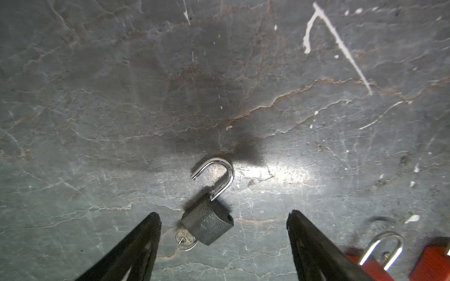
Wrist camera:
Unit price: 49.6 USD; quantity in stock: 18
[request] How much more forward travel do the fingers need to be level with the grey padlock located at <207, 225> (mm)?
[reply] About 19 mm.
[request] Relative to the gripper, is the grey padlock located at <207, 225> on the left?
[reply] Yep.
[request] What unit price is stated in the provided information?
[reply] The stated unit price is 49.6 USD.
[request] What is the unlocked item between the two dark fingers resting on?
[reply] The open padlock is resting on a grey, scratched surface.
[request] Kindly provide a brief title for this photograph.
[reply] Open Padlock on a Scuffed Grey Surface
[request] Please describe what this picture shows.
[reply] The picture shows an open grey padlock with a key ring lying on a worn, dark grey surface between two black gripper fingers, with parts of red objects, one with a metal shackle, visible at the lower right.
